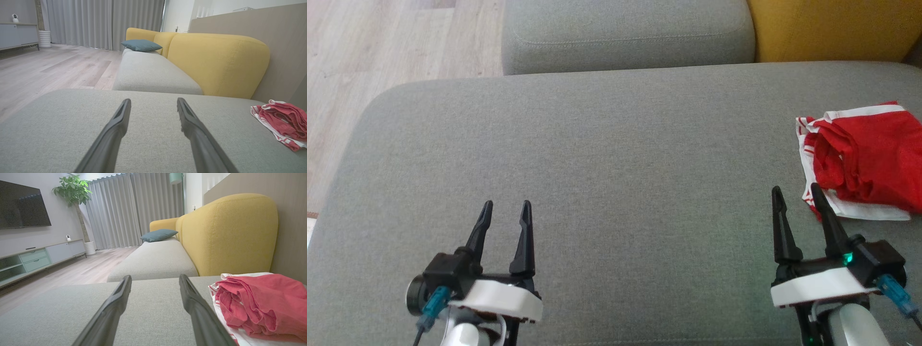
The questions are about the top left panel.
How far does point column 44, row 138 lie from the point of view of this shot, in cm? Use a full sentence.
Point column 44, row 138 appears at a camera distance of 23.4cm.
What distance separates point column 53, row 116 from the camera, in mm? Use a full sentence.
The depth of point column 53, row 116 is 292mm.
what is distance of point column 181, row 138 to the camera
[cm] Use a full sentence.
From where the picture was taken, point column 181, row 138 is about 28.0cm away.
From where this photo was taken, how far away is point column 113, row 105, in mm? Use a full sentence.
From the viewpoint of this photo, point column 113, row 105 is 365mm away.
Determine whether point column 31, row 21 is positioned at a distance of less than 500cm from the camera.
Yes.
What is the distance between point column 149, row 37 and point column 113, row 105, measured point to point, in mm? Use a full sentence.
Going straight from point column 149, row 37 to point column 113, row 105 covers 2657mm.
